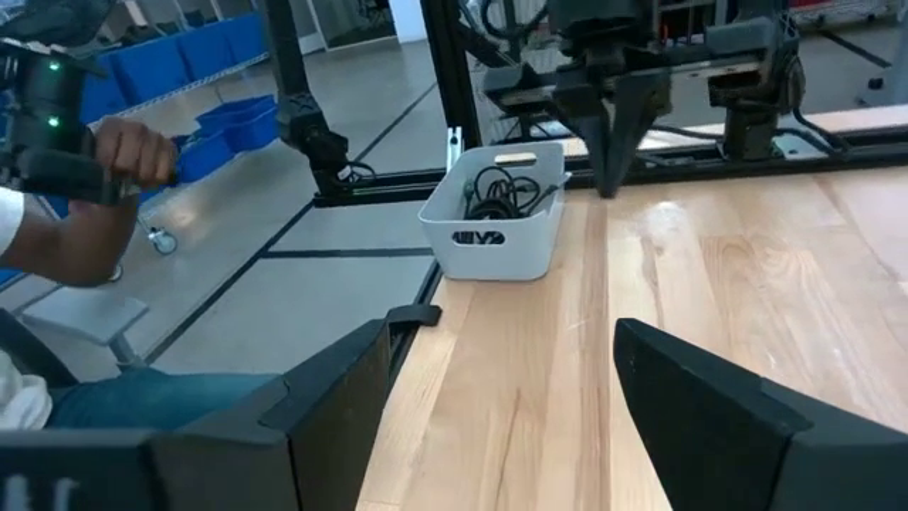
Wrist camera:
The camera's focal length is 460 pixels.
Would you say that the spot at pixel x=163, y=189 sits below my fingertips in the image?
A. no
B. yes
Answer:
A. no
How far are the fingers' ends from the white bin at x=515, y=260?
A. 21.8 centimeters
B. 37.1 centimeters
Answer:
B. 37.1 centimeters
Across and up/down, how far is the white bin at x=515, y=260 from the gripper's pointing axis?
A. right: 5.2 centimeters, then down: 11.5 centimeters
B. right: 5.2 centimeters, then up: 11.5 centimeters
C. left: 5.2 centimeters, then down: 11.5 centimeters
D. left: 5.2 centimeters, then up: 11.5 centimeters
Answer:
A. right: 5.2 centimeters, then down: 11.5 centimeters
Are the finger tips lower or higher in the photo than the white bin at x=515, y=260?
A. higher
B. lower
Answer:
B. lower
